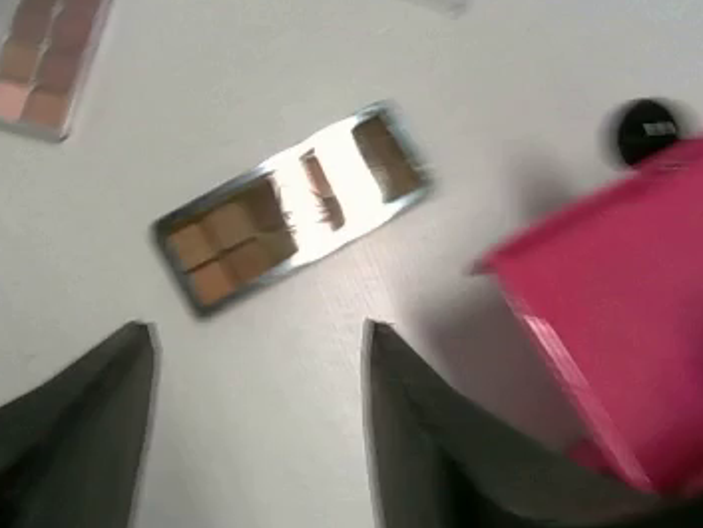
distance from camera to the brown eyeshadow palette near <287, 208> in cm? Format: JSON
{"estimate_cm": 37.5}
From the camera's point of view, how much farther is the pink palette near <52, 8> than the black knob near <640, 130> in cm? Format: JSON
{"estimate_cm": 7.6}
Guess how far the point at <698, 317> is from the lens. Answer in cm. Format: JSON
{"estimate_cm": 30.9}
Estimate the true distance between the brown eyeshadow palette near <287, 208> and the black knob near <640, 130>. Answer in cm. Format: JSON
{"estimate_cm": 15.9}
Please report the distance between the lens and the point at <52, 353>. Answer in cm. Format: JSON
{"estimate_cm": 35.0}
